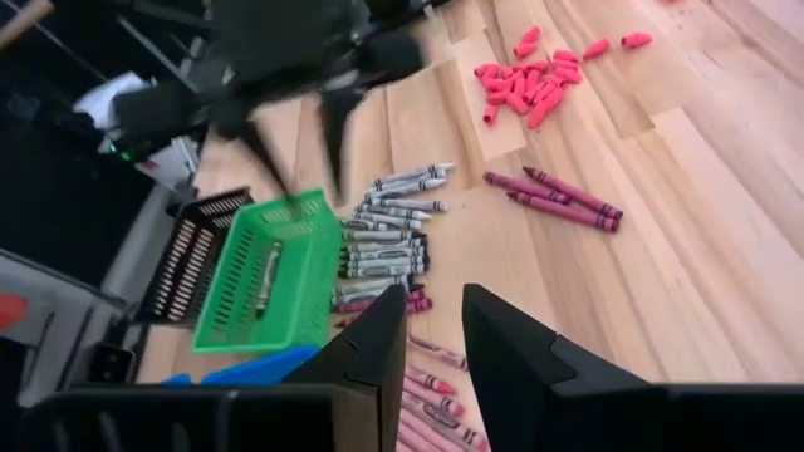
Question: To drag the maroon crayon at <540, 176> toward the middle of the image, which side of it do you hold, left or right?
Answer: Left

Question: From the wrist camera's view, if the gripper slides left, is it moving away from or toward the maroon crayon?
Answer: Away from

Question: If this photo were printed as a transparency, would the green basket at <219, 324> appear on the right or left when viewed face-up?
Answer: Left

